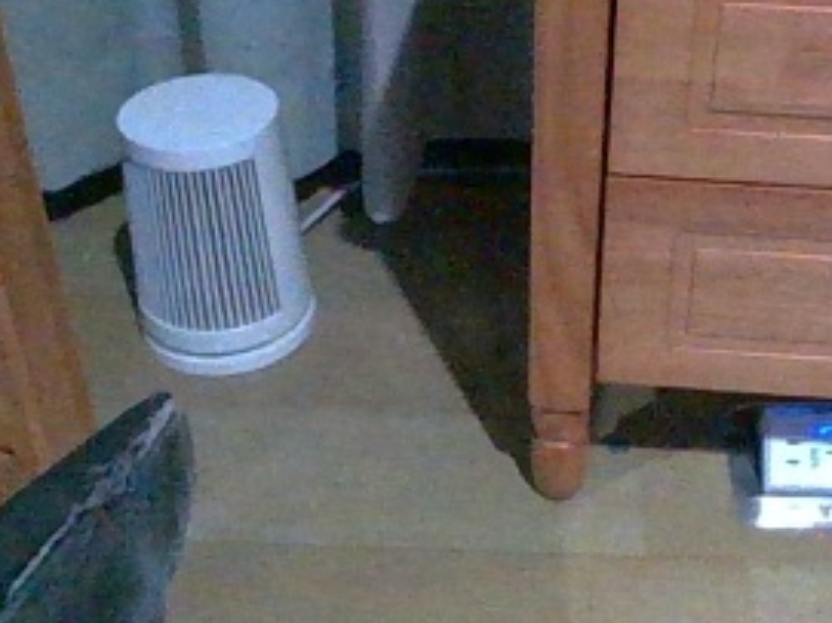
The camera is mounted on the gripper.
[request] Grasp planning: width of the heater (centimeters)?
[reply] 11.9 cm wide.
[request] What is the longest measurement of the heater (centimeters)?
[reply] It's about 21.9 cm long.
[request] What's the camera depth reading for the heater (centimeters)?
[reply] Roughly 85.5 cm from the viewpoint.
